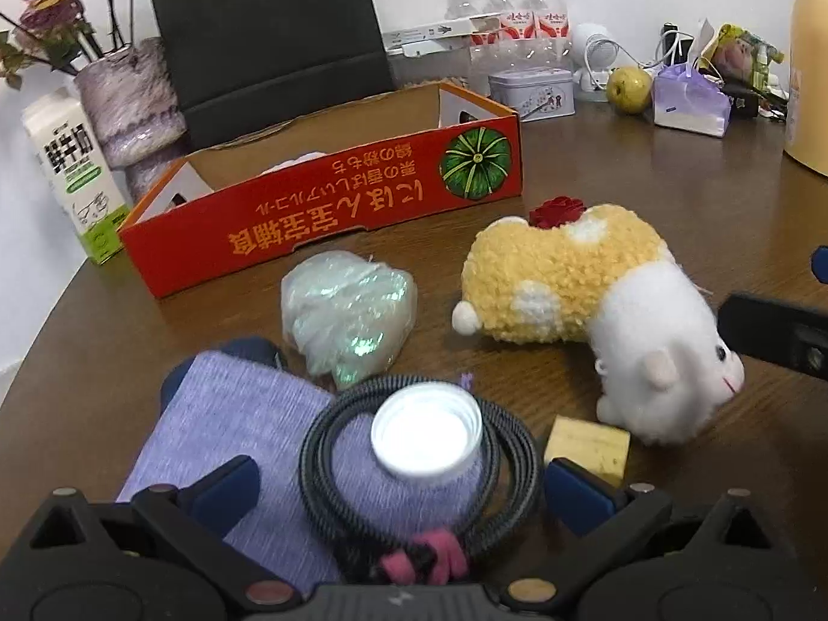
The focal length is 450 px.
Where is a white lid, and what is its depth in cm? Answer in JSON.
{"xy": [426, 431], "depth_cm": 16.1}
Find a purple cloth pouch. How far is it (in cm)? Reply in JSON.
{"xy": [232, 407], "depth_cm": 17.8}
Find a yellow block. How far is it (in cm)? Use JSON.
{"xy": [599, 448], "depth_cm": 15.4}
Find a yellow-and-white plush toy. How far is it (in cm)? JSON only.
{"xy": [599, 279], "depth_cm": 17.5}
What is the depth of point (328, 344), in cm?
19.2
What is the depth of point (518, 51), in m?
0.532
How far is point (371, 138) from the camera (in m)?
0.502
